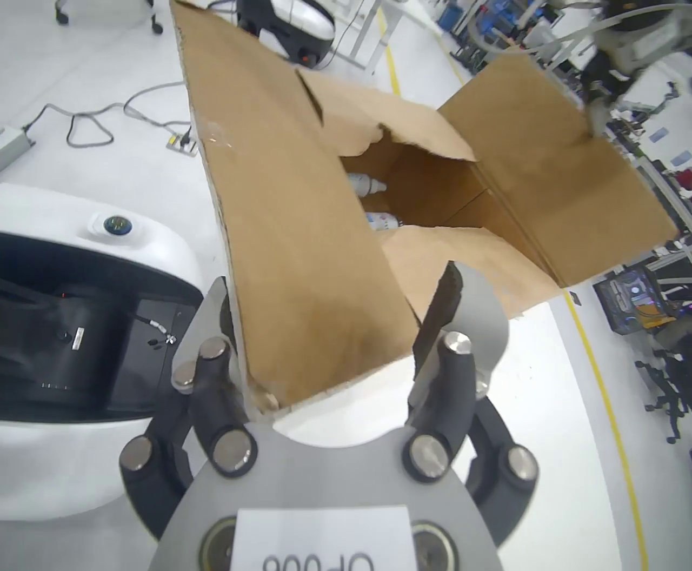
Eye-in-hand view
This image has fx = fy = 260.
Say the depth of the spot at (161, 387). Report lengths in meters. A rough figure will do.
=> Its depth is about 0.52 meters.
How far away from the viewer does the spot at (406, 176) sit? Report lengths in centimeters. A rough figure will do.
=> It's about 43 centimeters away.
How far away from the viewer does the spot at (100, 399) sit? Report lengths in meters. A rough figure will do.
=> It's about 0.47 meters away.
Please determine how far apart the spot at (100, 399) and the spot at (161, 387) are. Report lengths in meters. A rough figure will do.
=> About 0.11 meters apart.
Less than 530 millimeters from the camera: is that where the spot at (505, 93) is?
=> yes
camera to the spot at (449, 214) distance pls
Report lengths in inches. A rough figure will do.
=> I'd say 15 inches.
